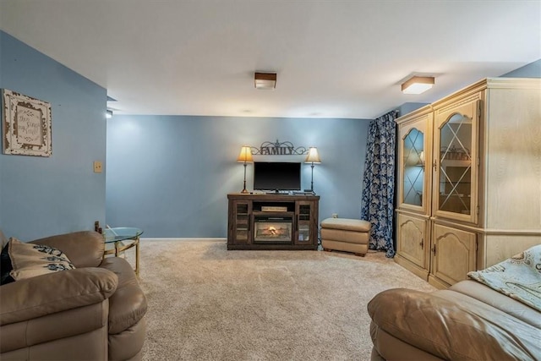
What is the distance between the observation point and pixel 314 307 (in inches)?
88.2

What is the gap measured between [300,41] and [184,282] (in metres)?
2.63

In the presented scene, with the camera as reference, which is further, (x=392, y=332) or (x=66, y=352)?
(x=66, y=352)

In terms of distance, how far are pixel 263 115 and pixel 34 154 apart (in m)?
3.17

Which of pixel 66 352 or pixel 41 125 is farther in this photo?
pixel 41 125

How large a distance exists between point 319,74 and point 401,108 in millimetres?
1860

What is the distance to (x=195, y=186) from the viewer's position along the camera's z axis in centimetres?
462

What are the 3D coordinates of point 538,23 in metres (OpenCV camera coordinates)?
(1.83, -1.07, 1.70)

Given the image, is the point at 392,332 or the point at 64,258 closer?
the point at 392,332

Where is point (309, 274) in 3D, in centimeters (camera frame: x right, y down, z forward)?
(48, 115, 304)

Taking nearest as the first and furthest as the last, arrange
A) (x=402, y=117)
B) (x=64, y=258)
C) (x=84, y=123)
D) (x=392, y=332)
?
1. (x=392, y=332)
2. (x=64, y=258)
3. (x=84, y=123)
4. (x=402, y=117)

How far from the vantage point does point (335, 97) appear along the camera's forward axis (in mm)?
3381

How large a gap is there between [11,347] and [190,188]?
11.6 feet

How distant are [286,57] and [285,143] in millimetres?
2421

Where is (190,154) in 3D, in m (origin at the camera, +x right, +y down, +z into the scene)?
(-1.48, -0.49, 4.60)

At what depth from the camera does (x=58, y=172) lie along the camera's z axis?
7.86 feet

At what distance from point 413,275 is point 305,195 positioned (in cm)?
183

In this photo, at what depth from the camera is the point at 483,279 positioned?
1.74m

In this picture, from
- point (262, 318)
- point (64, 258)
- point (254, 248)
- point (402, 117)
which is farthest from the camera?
point (254, 248)

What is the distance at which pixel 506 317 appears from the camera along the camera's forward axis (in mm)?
1259

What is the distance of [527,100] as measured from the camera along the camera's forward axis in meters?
2.10

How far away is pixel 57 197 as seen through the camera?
238 cm

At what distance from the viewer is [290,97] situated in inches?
135
